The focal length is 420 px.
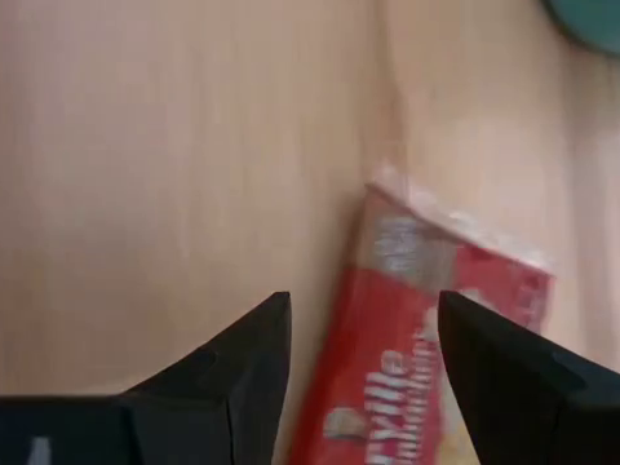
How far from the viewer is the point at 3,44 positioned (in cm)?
10.9

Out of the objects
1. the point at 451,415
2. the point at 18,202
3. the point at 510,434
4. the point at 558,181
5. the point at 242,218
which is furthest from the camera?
the point at 558,181

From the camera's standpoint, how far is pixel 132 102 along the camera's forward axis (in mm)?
122

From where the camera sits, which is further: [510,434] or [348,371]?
[348,371]

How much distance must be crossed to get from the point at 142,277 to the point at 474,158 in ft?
0.47

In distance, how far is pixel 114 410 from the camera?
3.5 centimetres

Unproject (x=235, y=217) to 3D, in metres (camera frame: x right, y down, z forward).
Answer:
(-0.023, -0.005, 0.133)

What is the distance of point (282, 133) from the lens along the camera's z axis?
14.2 cm

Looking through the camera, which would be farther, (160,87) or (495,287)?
(495,287)

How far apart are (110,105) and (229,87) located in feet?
0.12

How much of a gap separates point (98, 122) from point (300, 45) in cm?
7.2

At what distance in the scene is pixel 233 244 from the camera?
0.13 m

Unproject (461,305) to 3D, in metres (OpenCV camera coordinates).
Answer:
(0.035, 0.017, 0.094)

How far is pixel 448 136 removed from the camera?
177 millimetres

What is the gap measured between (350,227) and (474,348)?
0.07 m

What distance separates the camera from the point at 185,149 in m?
0.13

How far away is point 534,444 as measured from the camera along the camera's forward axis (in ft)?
0.21
